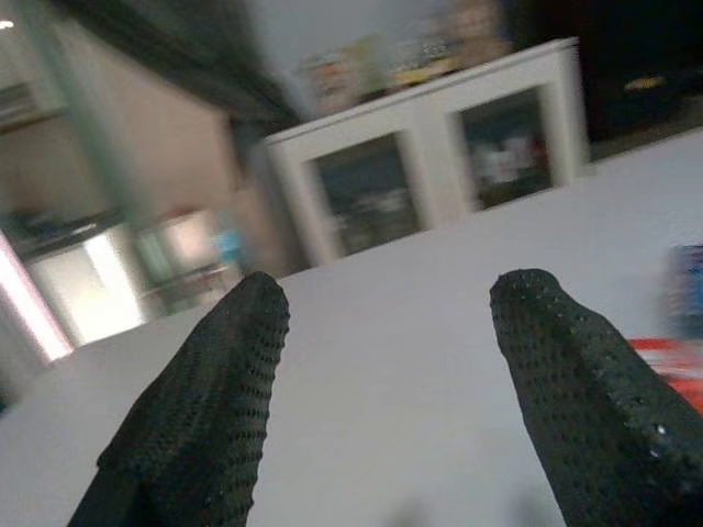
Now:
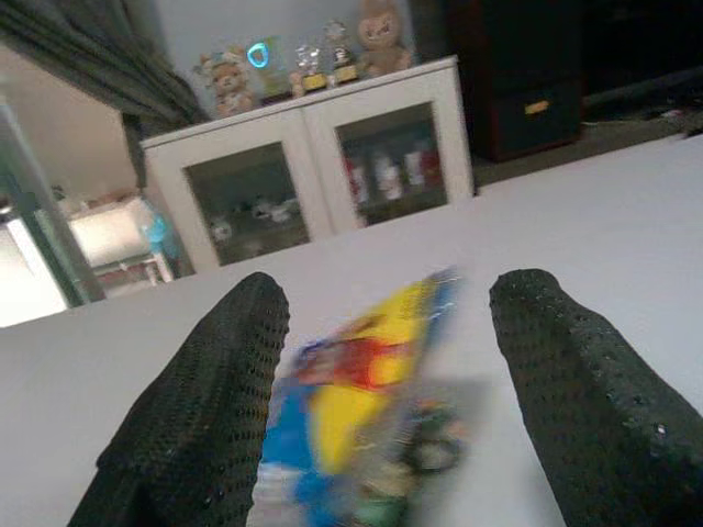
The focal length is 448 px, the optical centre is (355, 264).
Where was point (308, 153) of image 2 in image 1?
[421, 141]
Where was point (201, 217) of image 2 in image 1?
[318, 211]
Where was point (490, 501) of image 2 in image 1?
out of view
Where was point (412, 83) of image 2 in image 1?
[520, 69]
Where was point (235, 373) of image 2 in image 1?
on the gripper
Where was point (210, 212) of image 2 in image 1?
[326, 205]
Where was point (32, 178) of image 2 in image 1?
[127, 188]
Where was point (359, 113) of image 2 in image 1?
[470, 100]
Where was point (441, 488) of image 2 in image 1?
out of view
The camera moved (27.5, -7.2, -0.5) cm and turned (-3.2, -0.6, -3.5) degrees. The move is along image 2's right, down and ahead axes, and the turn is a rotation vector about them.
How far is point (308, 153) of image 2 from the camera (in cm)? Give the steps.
In image 1: (421, 141)
Lens distortion: small
Corrected for the turn = (421, 141) rotated by (3.2, 0.6, 3.5) degrees = (435, 118)
Disparity in x = 435 - 308 = 127 px
Pixels from centre = 435 - 355 = 80 px
Depth = (focal length * move right - pixels from centre * move ahead) / disparity = (448 * 27.5 - 80 * (-0.5)) / 127 = (12320 - (-40)) / 127 = 12360 / 127 = 97.3 cm
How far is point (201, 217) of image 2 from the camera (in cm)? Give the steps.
In image 1: (318, 211)
Lens distortion: small
Corrected for the turn = (318, 211) rotated by (3.2, 0.6, 3.5) degrees = (327, 183)
Disparity in x = 327 - 201 = 126 px
Pixels from centre = 327 - 355 = -28 px
Depth = (focal length * move right - pixels from centre * move ahead) / disparity = (448 * 27.5 - (-28) * (-0.5)) / 126 = (12320 - 14) / 126 = 12306 / 126 = 97.7 cm
